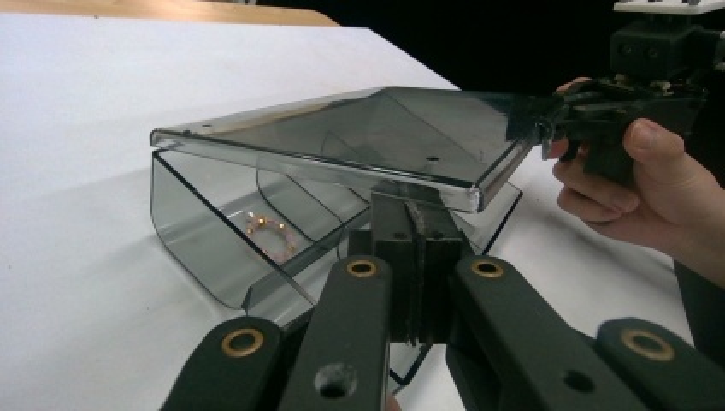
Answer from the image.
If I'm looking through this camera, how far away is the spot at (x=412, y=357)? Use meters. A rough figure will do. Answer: Around 0.10 m
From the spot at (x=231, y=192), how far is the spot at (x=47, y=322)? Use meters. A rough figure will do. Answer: Around 0.09 m
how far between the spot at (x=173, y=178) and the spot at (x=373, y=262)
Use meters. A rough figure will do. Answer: Around 0.10 m
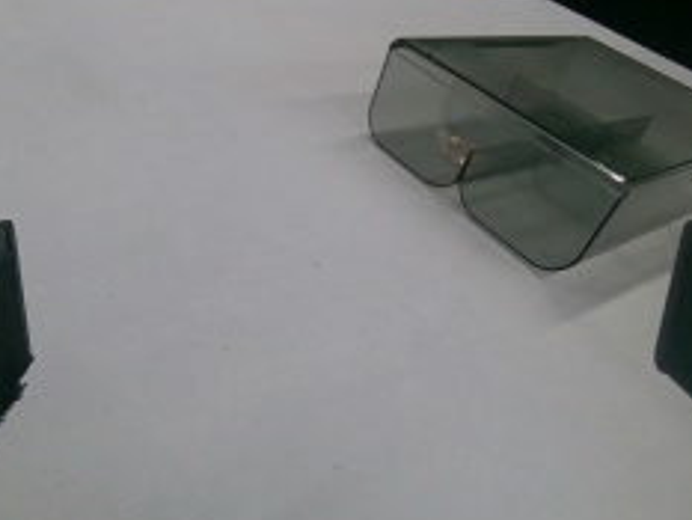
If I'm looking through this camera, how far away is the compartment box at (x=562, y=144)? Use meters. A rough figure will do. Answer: Around 0.25 m
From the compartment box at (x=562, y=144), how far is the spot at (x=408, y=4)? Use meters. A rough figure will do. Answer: Around 0.34 m
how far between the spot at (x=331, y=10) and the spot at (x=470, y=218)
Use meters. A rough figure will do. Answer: Around 0.25 m
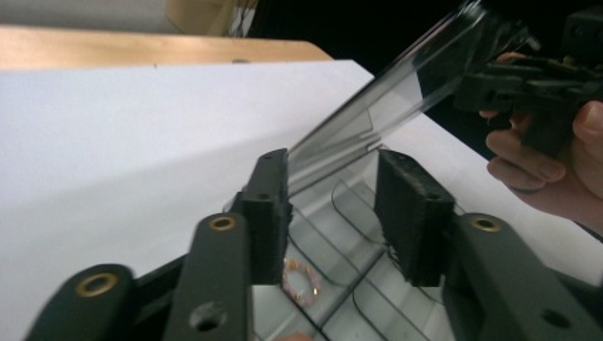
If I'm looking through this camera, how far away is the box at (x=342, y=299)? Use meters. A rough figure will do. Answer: Around 0.19 m
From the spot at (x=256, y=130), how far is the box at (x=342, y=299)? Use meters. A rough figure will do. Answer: Around 0.17 m
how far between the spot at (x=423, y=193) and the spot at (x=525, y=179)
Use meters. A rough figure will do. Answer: Around 0.25 m
